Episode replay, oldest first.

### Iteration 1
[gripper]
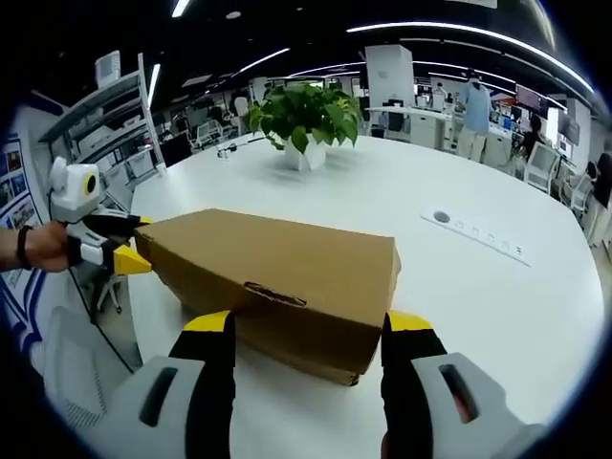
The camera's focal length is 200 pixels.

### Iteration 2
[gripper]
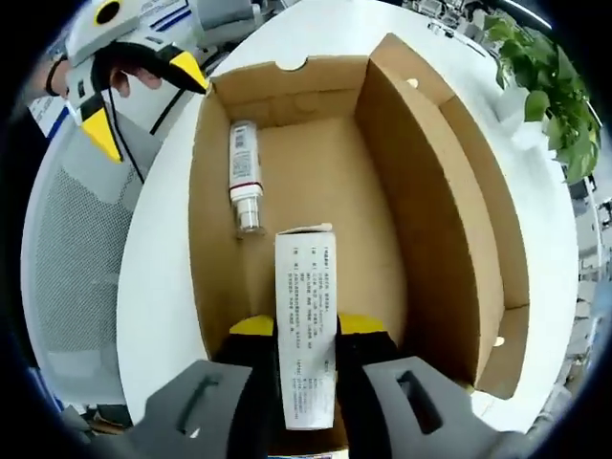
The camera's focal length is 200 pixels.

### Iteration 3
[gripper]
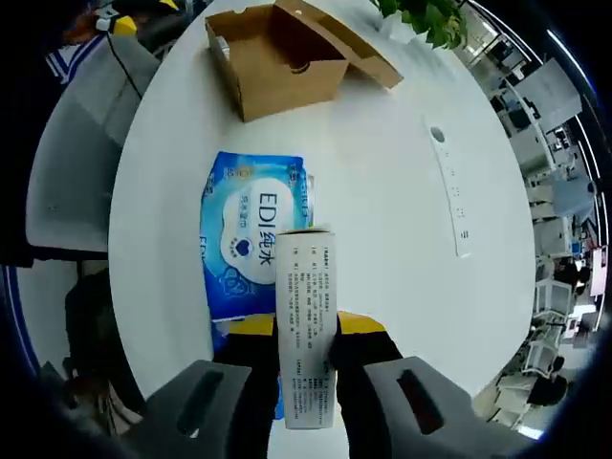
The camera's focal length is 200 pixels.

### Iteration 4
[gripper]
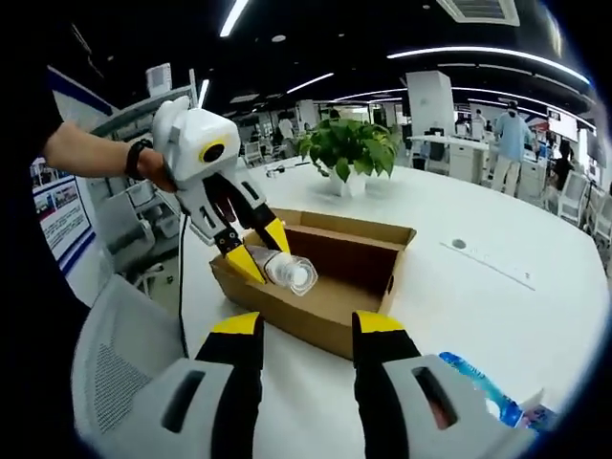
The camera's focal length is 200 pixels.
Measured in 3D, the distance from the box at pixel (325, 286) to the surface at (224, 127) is 0.312 m.
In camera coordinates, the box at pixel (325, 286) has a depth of 0.363 m.
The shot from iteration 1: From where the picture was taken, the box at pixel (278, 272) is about 0.117 m away.
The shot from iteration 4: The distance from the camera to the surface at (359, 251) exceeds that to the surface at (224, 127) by 0.182 m.
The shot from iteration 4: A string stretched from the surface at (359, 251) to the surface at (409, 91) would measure 5.854 m.
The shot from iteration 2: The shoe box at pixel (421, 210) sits 0.136 m from the camera.
